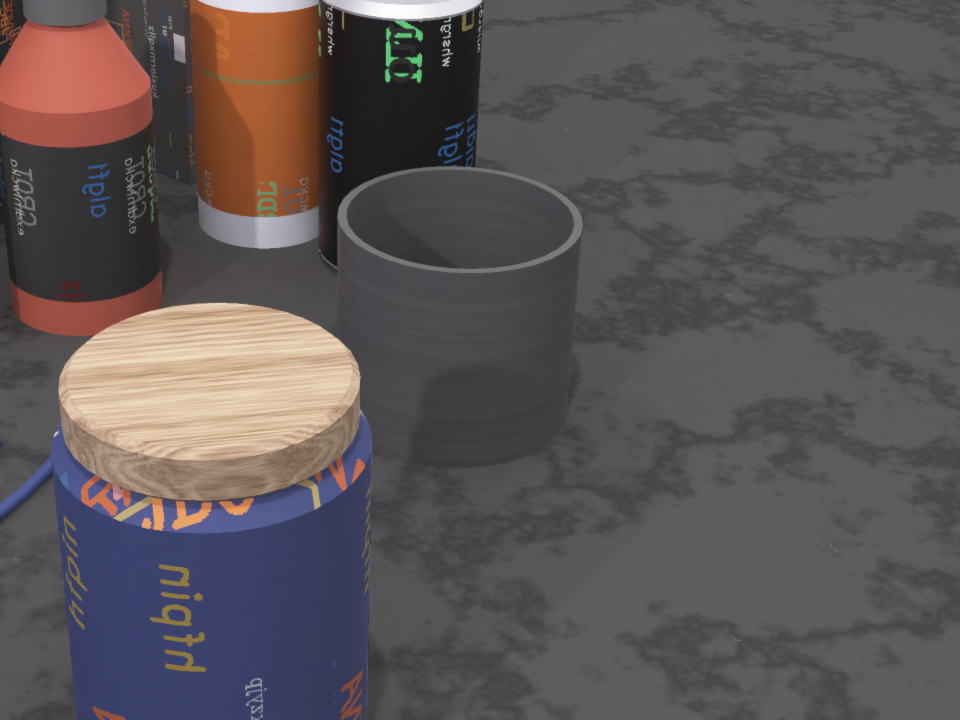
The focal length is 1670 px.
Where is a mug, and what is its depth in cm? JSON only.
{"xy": [455, 328], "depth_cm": 56.0}
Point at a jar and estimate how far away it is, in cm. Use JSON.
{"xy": [215, 518], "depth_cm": 38.5}
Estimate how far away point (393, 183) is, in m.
0.61
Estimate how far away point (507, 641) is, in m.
0.51
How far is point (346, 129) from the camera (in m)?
0.67
